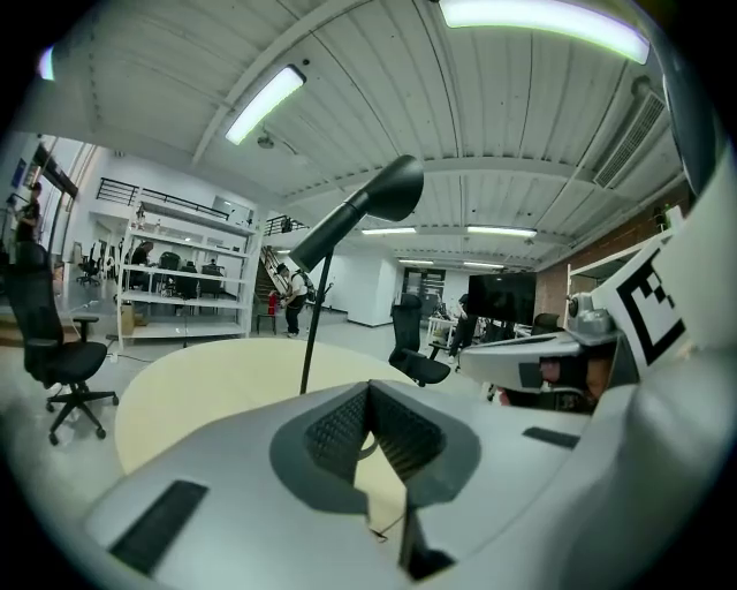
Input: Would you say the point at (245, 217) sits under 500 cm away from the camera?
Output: no
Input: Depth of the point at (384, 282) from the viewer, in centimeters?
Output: about 547.3 cm
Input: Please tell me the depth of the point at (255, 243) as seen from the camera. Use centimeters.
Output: about 285.2 cm
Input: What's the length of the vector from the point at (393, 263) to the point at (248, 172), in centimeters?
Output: about 458.2 cm
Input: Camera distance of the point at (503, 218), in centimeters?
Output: about 275.7 cm
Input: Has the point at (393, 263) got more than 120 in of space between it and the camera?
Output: yes
